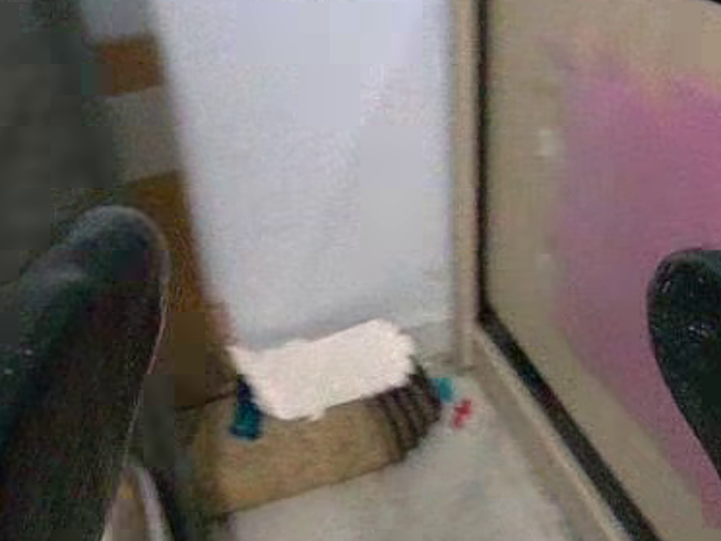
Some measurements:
I'm trying to figure out if the surface at (33, 361) or the surface at (588, 51) is closer to the camera. Which? Tell me briefly.
Going with the surface at (33, 361).
Point to a white scrap, then give the depth in millimeters. If it isn't there, say "absent".
(320, 369), 1149 millimeters
Estimate depth: the surface at (502, 299). Tell me briefly.
I'd estimate 1106 millimeters.
